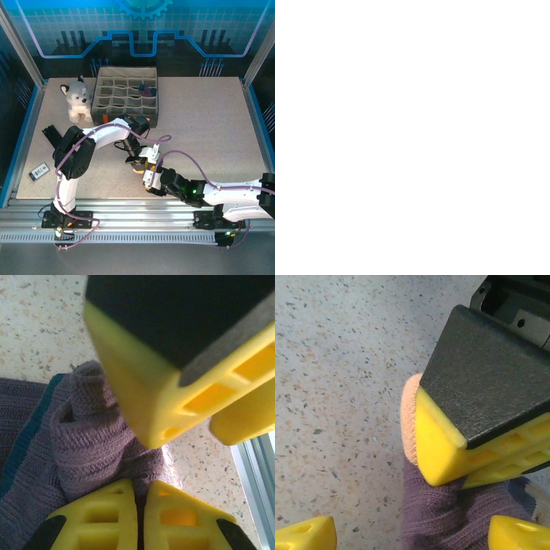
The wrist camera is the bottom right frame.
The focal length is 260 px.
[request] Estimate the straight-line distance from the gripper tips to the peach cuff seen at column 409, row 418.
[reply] roughly 1.9 inches
